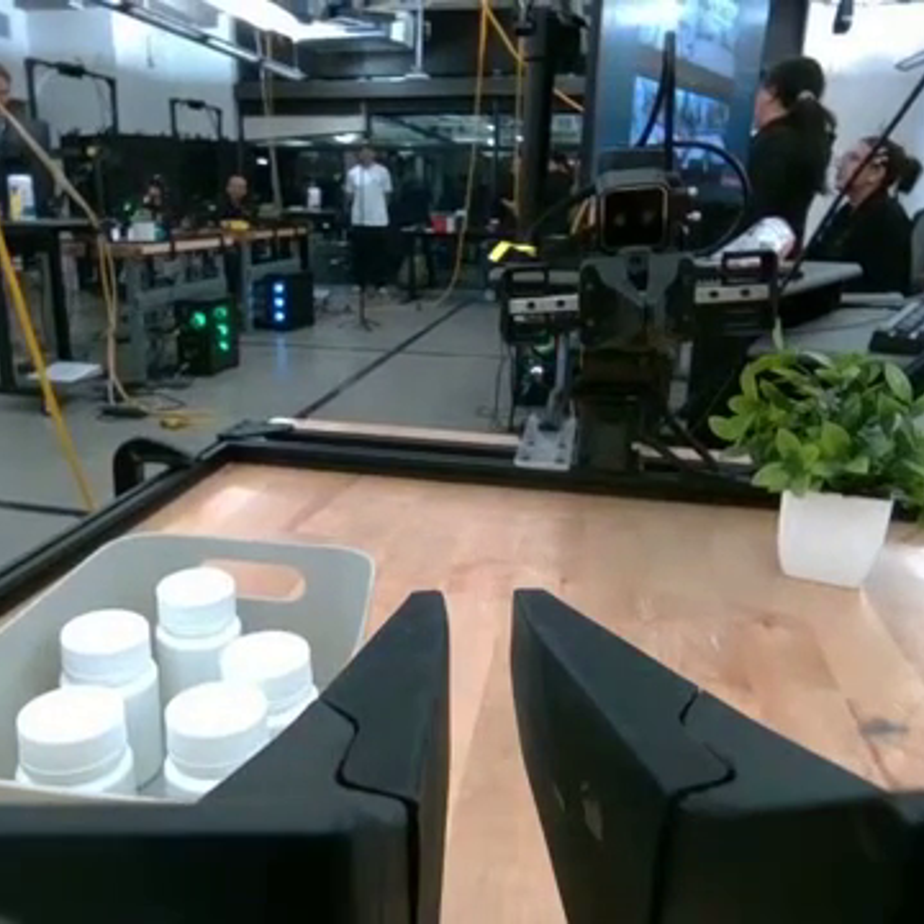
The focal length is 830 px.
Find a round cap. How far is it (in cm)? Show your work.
Pixel: (73, 719)
Edge pixels: (19, 736), (124, 726)
Size in the image = √((124 − 19)² + (736 − 726)²) = 105 px
Real size ≈ 3.5 cm
Depth = focal length × real size / size in the image = 830 × 3.5 / 105 = 27.7 cm
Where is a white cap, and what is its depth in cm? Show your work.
Pixel: (198, 589)
Edge pixels: (157, 601), (234, 601)
Size in the image = 234 − 157 = 77 px
Real size ≈ 3.5 cm
Depth = focal length × real size / size in the image = 830 × 3.5 / 77 = 37.7 cm
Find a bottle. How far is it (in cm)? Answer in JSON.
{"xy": [109, 663], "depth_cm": 34.5}
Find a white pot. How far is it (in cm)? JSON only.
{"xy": [832, 524], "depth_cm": 54.7}
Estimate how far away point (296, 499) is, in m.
0.732
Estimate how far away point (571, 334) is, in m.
0.594
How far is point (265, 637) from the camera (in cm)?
35.4
